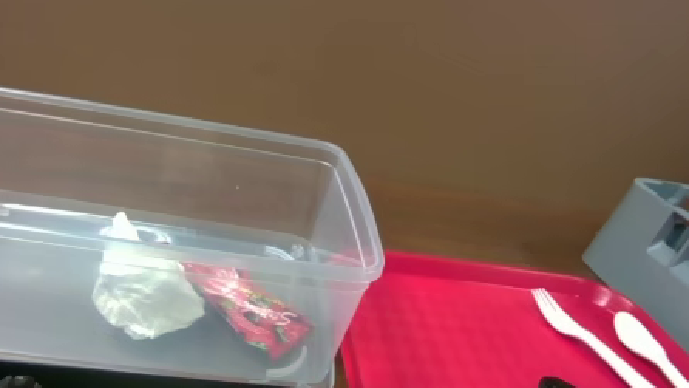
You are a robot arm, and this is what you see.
> Where along the depth axis is the spot at (575, 62), counting from the camera?
About 63.0 centimetres
> Need the closer of the spot at (496, 122) and the spot at (141, 28) to the camera.
The spot at (141, 28)
> What's the depth to the spot at (345, 285)?
About 26.3 centimetres
> Nearer to camera: the spot at (558, 164), or the spot at (28, 316)?
The spot at (28, 316)
> How far is the spot at (317, 274) from me, looking through this camera?
About 25.4 centimetres
> Not the pixel distance, the real one: how far is the spot at (28, 316) from the spot at (575, 62)?
About 62.1 centimetres
